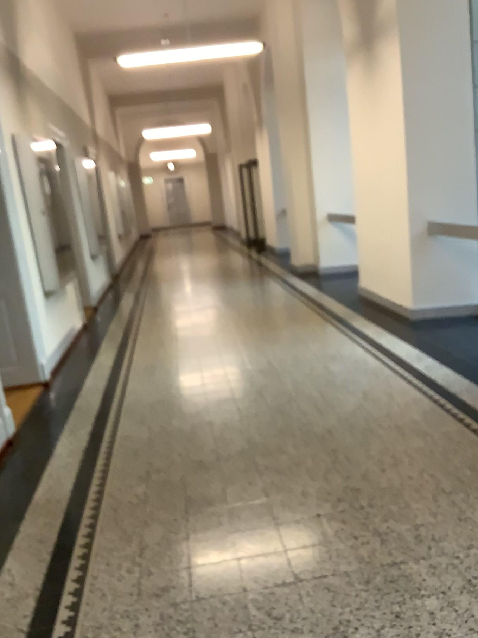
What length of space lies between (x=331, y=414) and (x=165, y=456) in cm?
109

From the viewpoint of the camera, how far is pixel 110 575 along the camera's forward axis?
2.35 metres

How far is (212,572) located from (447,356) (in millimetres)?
2856

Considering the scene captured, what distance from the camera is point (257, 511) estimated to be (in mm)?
2673

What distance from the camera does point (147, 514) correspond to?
9.05ft

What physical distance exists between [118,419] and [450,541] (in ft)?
7.79

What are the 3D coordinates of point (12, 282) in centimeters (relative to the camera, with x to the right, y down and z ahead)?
(-188, -30, 474)

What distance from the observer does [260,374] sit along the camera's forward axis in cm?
454

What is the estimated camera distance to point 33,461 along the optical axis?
346 centimetres

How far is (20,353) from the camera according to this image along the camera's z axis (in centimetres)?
479

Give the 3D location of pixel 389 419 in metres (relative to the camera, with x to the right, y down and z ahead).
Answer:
(0.92, 0.61, 3.48)

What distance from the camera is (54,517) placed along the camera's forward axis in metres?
2.84

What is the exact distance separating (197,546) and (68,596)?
21.5 inches

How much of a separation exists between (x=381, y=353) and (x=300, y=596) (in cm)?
286

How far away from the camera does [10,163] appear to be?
4.72m

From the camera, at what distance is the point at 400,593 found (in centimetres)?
206

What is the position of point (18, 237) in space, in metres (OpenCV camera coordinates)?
(-1.85, -0.68, 4.77)

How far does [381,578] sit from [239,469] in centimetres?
109
